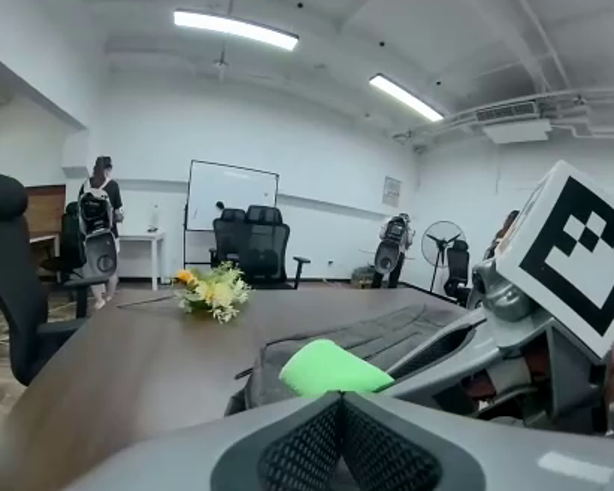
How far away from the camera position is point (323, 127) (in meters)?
3.64

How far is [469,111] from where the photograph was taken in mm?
2498

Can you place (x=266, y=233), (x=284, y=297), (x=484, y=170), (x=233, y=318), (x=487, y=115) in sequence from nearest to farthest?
1. (x=233, y=318)
2. (x=284, y=297)
3. (x=266, y=233)
4. (x=487, y=115)
5. (x=484, y=170)

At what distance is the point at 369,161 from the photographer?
4041 mm

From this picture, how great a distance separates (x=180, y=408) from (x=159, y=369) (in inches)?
3.81

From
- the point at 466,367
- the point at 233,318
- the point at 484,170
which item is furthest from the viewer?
the point at 484,170

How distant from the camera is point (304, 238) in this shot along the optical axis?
3823mm

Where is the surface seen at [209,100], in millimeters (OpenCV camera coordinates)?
(-1404, -2090, 2966)

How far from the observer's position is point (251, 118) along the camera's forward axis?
3230 mm

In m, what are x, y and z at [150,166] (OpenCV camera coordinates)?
(-2.140, -1.130, 2.819)

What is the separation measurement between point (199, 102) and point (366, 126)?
276.7 centimetres

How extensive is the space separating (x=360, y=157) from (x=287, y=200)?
5.152ft

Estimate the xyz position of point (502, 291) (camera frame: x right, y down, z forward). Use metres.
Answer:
(0.106, 0.022, 0.095)

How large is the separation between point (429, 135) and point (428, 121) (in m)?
0.24

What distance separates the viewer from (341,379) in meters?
0.14

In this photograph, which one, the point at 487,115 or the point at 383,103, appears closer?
the point at 487,115

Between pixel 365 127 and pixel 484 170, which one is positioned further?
pixel 365 127

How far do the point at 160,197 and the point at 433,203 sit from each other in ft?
15.26

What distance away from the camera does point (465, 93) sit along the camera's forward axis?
261.8cm

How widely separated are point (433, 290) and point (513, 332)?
14.295ft

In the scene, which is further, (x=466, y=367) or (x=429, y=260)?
(x=429, y=260)

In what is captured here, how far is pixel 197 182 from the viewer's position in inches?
111.52

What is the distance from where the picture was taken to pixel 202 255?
3136 mm
